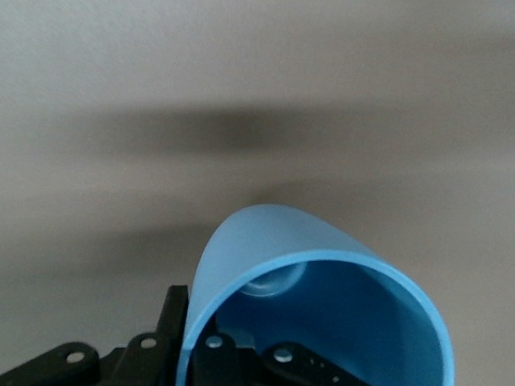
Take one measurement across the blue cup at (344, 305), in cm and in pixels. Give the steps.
Actual size ≈ 7.6 cm
Endpoints: (189, 305), (434, 305)
Size in pixels = 434 - 189 = 245 px
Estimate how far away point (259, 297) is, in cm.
23.3
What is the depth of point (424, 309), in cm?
12.7
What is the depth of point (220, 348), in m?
0.115
